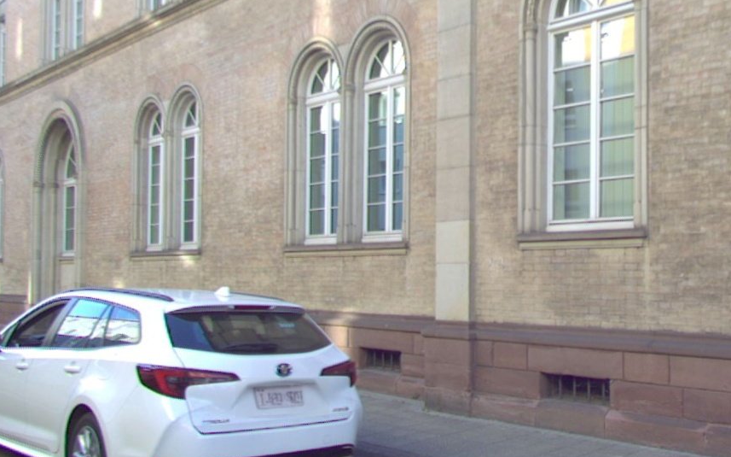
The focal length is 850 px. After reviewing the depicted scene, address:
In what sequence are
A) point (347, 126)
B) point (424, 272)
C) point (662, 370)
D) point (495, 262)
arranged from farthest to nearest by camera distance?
point (347, 126) → point (424, 272) → point (495, 262) → point (662, 370)

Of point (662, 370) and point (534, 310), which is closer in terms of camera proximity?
point (662, 370)

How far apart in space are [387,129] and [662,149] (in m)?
4.60

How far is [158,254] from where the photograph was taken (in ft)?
51.0

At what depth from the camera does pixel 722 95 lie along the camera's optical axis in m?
6.52

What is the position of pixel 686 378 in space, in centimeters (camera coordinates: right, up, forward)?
(259, -119, 656)

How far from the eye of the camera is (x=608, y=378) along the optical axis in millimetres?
7265

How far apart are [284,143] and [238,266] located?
7.12 feet

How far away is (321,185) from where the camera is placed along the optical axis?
12387 millimetres

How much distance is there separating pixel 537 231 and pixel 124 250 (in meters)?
10.8

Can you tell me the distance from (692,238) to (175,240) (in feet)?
35.1

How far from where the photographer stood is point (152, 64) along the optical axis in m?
16.2

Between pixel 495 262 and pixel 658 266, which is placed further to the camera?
pixel 495 262

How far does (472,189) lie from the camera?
347 inches

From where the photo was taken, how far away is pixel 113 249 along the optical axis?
1740cm

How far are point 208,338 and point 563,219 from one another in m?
4.13

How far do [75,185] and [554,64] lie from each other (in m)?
13.1

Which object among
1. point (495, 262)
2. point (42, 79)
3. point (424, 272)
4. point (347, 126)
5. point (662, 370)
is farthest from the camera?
point (42, 79)

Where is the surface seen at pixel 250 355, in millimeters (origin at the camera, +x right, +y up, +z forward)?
(-659, -735, 5237)

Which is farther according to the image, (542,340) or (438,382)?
(438,382)

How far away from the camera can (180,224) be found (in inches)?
617

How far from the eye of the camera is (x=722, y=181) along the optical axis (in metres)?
6.49

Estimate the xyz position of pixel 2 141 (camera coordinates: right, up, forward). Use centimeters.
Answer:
(-894, 211, 2346)
